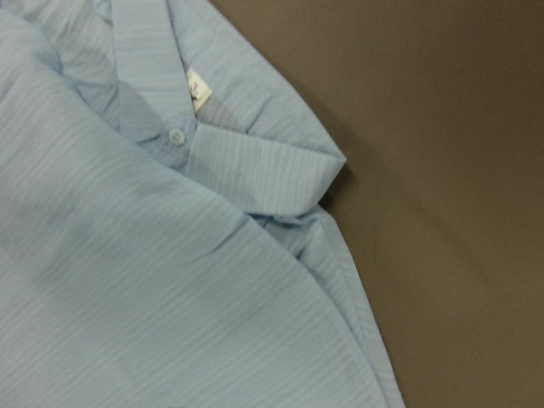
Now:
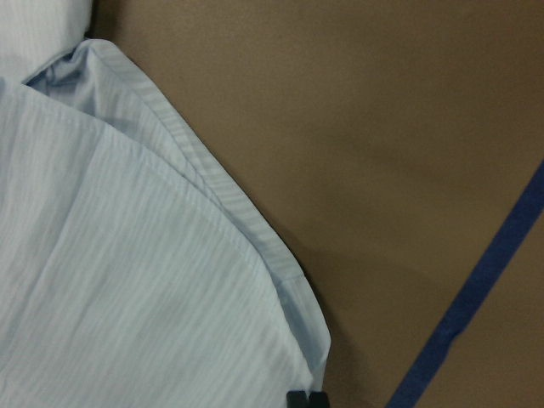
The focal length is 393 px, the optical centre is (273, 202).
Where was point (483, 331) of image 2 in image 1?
out of view
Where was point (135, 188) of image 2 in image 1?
[313, 322]
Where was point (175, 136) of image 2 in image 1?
[355, 300]
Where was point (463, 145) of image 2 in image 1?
out of view
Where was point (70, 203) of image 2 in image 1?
[260, 311]
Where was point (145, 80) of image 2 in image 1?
[347, 254]
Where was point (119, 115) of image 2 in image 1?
[319, 269]
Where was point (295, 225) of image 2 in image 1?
[418, 391]
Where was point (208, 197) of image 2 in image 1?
[364, 349]
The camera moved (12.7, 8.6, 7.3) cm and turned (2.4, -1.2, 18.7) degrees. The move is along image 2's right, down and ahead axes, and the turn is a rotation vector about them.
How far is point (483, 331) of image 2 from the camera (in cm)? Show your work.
Match in image 1: out of view, so can't triangulate
Depth by eye ~ 16.0 cm
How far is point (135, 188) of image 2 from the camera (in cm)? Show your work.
Match in image 1: (313, 322)
Lens distortion: small
Corrected for the turn = (313, 322) rotated by (-2.4, 1.2, -18.7) degrees = (361, 319)
Shift in x = 361 - 135 = 226 px
Pixels from centre = 361 - 273 = 88 px
Depth = (focal length * move right - pixels from centre * move ahead) / shift = (393 * 12.7 - 88 * 7.3) / 226 = (4991.1 - 642.4) / 226 = 4348.7 / 226 = 19.2 cm
